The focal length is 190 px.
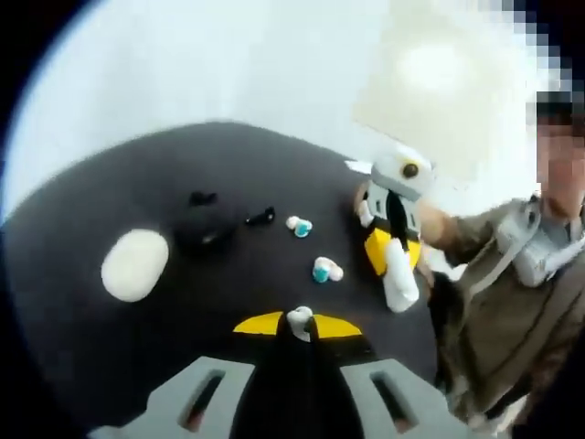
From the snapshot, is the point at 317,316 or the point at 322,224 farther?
the point at 322,224

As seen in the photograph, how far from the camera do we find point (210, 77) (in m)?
0.465

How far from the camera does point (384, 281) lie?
0.164m

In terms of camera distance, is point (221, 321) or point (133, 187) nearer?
point (221, 321)

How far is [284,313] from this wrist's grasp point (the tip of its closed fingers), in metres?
0.013

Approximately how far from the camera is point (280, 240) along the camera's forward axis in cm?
18.9

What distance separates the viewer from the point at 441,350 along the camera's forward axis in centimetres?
22.3

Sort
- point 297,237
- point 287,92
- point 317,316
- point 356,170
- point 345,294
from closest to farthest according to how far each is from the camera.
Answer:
point 317,316 → point 345,294 → point 297,237 → point 356,170 → point 287,92

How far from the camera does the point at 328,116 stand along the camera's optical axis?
0.635 metres

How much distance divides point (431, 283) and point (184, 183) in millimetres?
488

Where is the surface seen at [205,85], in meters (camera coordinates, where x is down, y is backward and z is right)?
(-0.475, -0.470, -0.315)

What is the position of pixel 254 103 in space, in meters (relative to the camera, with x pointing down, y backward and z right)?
(-0.496, -0.661, -0.178)

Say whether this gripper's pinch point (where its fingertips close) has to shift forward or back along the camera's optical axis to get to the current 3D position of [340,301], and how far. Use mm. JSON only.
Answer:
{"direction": "forward", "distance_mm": 23}

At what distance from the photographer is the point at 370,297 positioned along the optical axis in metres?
0.157

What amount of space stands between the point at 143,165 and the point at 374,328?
1.261ft

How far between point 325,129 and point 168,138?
54.0 centimetres

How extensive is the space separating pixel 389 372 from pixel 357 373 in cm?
1.2

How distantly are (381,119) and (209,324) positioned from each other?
757 mm

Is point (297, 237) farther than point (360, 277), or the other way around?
point (297, 237)

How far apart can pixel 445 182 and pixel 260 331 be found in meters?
0.870

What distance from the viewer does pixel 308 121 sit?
2.170 feet

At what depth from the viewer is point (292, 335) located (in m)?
0.116

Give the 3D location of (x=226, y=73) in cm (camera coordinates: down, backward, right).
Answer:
(-56.5, -51.5, -26.8)

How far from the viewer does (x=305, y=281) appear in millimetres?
156

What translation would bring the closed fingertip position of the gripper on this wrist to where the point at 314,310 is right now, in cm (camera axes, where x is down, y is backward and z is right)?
(1.3, -1.0, 1.5)

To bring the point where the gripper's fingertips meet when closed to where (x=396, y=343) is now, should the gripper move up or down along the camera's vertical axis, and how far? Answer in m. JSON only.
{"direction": "down", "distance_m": 0.044}

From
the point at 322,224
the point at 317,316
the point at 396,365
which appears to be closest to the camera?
the point at 396,365
